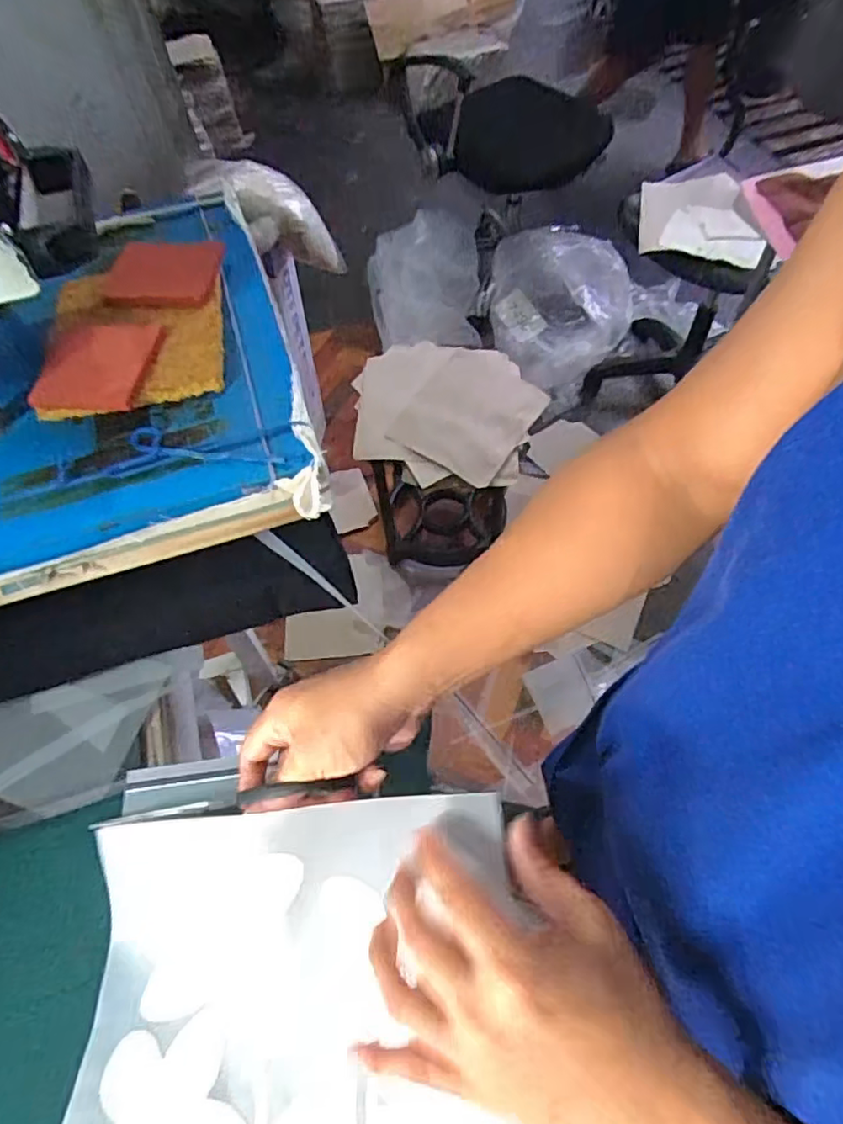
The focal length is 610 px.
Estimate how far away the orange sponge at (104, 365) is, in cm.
47.2
